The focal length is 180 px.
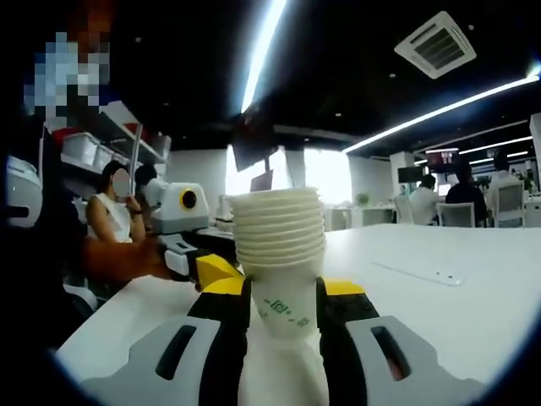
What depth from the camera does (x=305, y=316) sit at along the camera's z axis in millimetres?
116

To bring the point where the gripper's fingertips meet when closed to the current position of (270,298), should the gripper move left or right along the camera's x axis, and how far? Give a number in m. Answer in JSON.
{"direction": "left", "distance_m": 0.019}

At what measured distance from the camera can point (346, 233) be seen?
849 millimetres

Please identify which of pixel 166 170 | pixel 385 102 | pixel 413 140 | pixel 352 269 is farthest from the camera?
pixel 413 140

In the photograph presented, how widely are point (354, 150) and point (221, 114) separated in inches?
181.80

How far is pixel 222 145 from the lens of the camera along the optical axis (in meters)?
4.862

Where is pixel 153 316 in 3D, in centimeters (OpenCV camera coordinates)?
(-18.8, 17.7, 16.8)

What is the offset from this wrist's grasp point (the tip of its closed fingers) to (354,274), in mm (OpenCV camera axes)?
(151, 116, 218)

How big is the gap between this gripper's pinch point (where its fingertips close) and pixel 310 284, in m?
0.018

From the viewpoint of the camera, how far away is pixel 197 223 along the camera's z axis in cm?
22.3

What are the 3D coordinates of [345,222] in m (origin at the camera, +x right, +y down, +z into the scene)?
(1.803, 0.708, 4.774)

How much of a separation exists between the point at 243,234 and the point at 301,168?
5469 millimetres

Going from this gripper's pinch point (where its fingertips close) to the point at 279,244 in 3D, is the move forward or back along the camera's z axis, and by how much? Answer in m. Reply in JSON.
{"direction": "back", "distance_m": 0.023}

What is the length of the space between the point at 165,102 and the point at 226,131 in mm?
1818

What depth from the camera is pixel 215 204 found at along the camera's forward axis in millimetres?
4672

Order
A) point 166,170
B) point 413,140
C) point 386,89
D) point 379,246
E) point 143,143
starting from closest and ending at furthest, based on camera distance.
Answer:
point 379,246 → point 143,143 → point 386,89 → point 166,170 → point 413,140

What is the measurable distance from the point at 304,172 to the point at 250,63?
383.0 centimetres

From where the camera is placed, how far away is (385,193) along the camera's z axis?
20.365 feet

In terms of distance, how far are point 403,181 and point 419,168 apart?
515mm

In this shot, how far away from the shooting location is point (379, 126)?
12.913ft

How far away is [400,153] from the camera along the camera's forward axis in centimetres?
577.3

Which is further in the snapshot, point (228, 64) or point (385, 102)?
point (385, 102)

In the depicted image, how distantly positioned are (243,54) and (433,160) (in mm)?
3196

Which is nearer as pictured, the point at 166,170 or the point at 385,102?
the point at 385,102

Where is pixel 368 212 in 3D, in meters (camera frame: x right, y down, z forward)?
(1.915, 0.348, 3.569)

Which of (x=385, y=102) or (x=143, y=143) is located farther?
(x=385, y=102)

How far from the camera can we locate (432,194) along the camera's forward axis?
164.3cm
